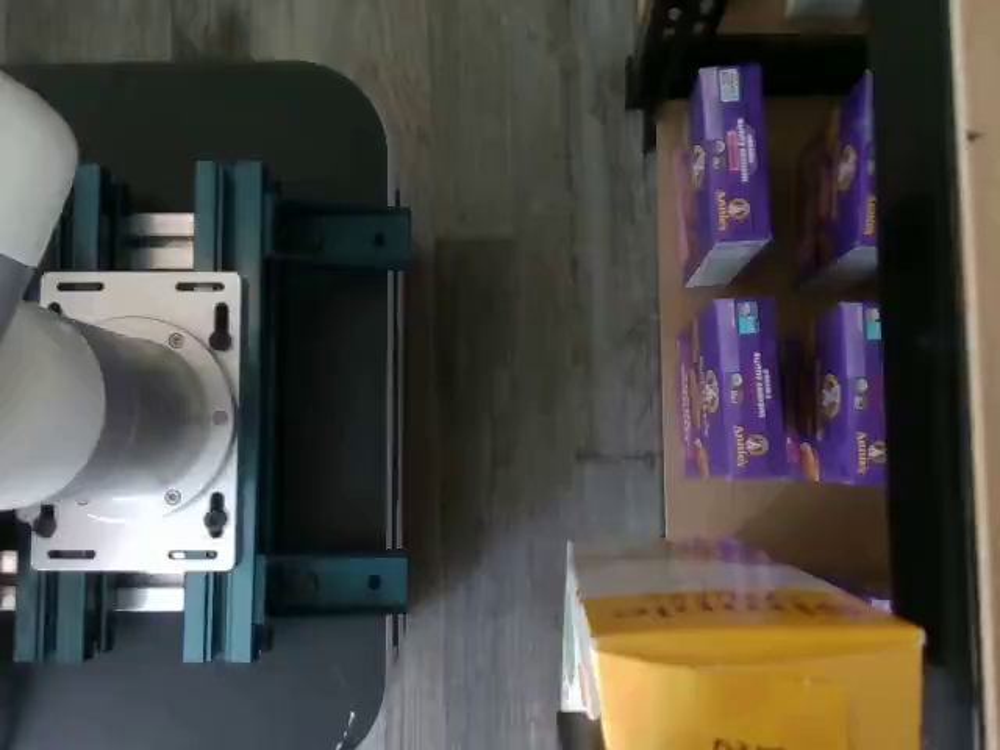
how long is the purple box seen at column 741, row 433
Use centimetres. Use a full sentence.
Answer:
Physically, the purple box seen at column 741, row 433 is about 13.4 cm in length.
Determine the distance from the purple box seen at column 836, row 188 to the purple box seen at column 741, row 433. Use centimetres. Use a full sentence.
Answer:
The purple box seen at column 741, row 433 lies at a distance from the purple box seen at column 836, row 188 of about 24.6 cm.
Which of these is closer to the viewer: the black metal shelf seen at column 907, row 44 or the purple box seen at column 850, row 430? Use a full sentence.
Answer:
Of the black metal shelf seen at column 907, row 44 and the purple box seen at column 850, row 430, the lower depth value goes to the black metal shelf.
